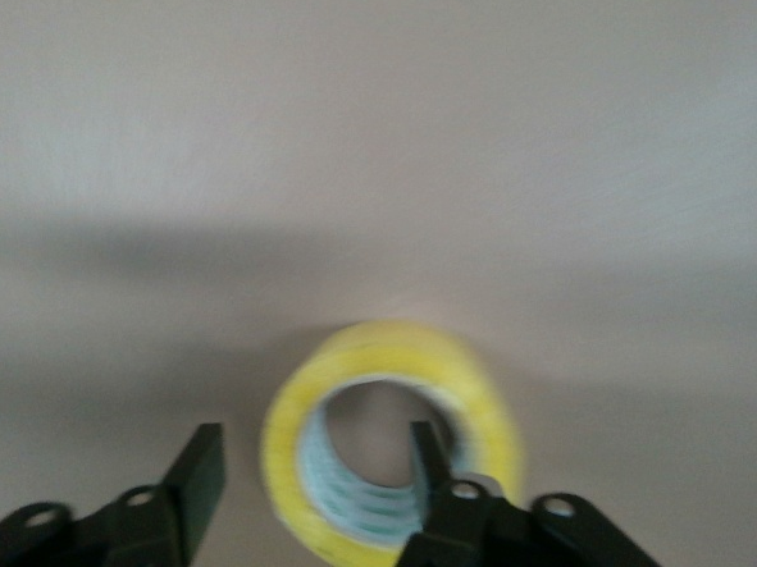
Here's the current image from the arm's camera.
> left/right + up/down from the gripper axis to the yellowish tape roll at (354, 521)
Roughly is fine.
1 centimetre to the right and 7 centimetres down
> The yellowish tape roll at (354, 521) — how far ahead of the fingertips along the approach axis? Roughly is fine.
6 centimetres
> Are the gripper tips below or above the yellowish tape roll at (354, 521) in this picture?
above
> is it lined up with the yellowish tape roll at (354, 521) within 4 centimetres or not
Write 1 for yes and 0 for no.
0
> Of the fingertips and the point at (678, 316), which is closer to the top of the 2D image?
the point at (678, 316)
